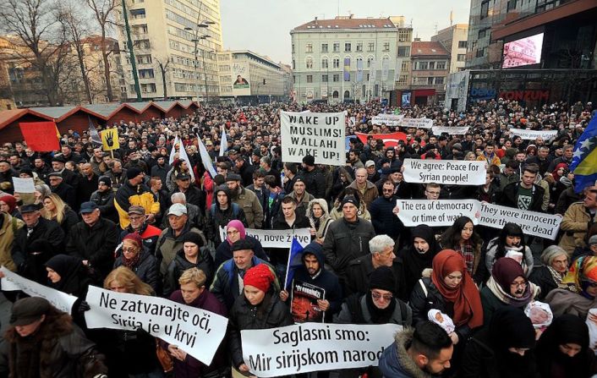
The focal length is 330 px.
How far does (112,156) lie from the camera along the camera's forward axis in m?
10.6

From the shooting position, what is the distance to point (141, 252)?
361cm

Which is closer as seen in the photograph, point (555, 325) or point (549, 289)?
point (555, 325)

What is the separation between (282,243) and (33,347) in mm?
2823

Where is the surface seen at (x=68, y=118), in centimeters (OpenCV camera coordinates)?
(-1246, -381, 1817)

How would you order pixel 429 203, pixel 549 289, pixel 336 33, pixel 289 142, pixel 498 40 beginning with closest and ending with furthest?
1. pixel 549 289
2. pixel 429 203
3. pixel 289 142
4. pixel 498 40
5. pixel 336 33

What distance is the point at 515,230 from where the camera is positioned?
3586 millimetres

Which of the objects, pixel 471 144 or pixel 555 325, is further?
pixel 471 144

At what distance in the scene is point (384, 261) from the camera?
3328 millimetres

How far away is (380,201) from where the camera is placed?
521cm

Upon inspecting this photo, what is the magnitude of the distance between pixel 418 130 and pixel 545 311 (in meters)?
12.3

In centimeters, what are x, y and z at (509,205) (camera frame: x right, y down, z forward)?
(356, 29, 565)

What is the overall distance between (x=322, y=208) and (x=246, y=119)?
2429 centimetres

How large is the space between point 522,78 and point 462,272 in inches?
1226

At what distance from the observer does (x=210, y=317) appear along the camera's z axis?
2.79m

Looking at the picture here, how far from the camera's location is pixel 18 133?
50.0ft

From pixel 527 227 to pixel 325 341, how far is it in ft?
12.9

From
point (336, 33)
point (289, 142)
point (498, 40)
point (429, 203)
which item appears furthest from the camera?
point (336, 33)

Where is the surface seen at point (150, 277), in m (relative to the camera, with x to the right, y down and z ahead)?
(-1.56, 0.93, 3.53)

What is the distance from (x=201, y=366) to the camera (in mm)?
2826

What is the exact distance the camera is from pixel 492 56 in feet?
146

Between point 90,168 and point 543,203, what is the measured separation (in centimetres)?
867

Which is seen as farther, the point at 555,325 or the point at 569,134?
the point at 569,134
